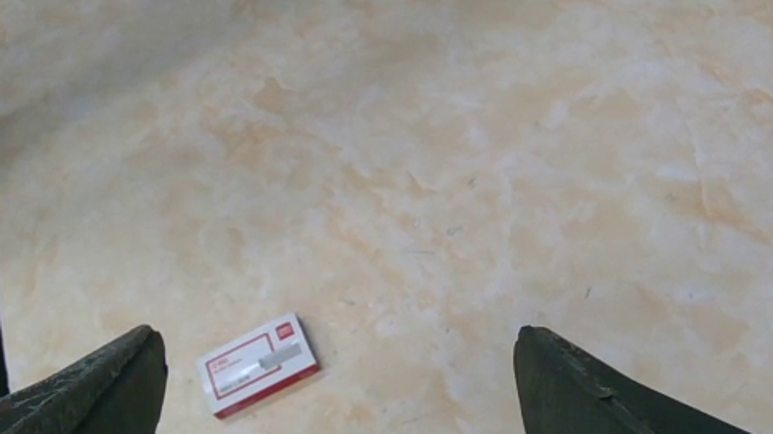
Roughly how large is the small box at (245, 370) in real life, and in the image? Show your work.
Real span ~ 6.7 cm
Edge pixels: (205, 391), (305, 340)
Span in the image = sqrt((305 - 205)**2 + (391 - 340)**2) = 112 px
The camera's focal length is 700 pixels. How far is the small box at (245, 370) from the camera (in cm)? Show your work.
Depth = focal length * real span / span in the image = 700 * 6.7 / 112 = 41.9 cm
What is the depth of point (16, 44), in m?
0.636
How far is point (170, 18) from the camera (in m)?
0.605
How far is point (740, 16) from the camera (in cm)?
48.1
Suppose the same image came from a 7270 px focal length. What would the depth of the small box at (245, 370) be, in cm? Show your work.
Depth = focal length * real span / span in the image = 7270 * 6.7 / 112 = 434.9 cm
